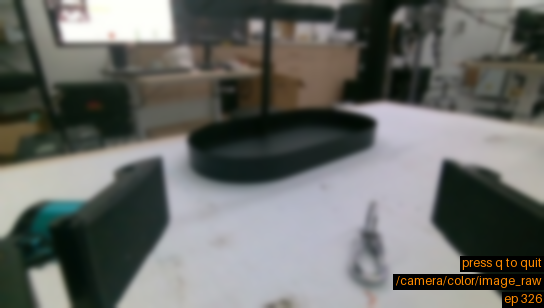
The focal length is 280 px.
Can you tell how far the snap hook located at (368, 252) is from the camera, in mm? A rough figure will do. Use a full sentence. In this image, the depth of the snap hook located at (368, 252) is roughly 198 millimeters.
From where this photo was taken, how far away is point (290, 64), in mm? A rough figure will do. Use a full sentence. From the viewpoint of this photo, point (290, 64) is 3025 millimeters away.
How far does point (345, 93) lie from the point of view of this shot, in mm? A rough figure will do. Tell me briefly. Measured from the camera, point (345, 93) is 3394 millimeters away.
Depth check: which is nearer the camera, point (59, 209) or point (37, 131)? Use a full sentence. Of point (37, 131) and point (59, 209), the one nearer the lens is point (59, 209).
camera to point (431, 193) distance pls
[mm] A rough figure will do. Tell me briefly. The camera depth at point (431, 193) is 278 millimeters.
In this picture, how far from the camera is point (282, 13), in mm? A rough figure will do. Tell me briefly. The distance from the camera to point (282, 13) is 387 millimeters.
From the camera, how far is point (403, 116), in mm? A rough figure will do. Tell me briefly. The camera depth at point (403, 116) is 601 millimeters.
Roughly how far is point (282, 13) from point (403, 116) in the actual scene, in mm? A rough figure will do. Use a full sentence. In the real scene, point (282, 13) and point (403, 116) are separated by 363 millimeters, point to point.
